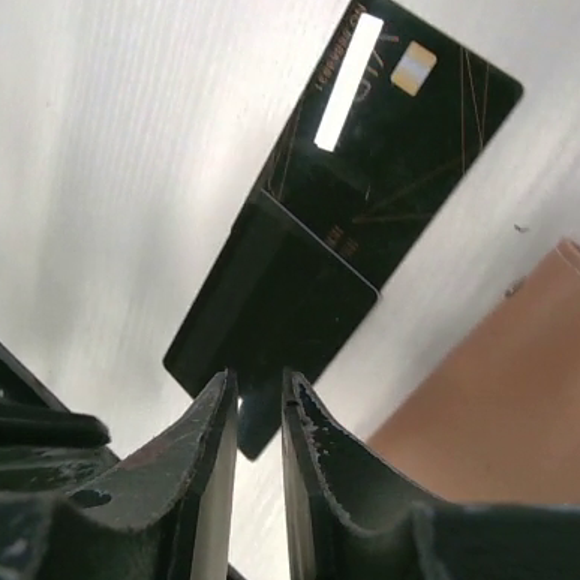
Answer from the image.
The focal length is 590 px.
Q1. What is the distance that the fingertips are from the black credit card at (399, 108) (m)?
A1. 0.082 metres away.

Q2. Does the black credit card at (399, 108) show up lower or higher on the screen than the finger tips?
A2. In the picture, the black credit card at (399, 108) appears higher than the finger tips.

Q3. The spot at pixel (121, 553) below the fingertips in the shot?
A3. Yes.

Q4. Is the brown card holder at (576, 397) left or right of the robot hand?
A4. Right, as far as I can tell.

